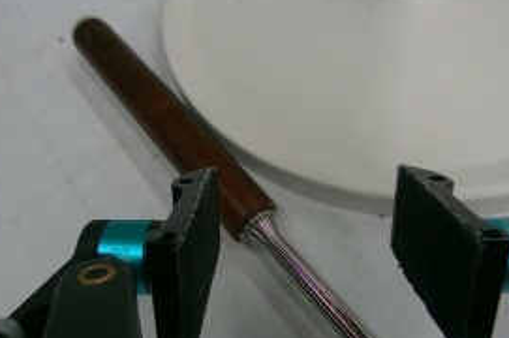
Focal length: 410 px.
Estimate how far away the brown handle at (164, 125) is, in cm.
14.9
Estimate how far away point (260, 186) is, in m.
0.132
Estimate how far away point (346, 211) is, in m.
0.135
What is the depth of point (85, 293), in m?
0.062
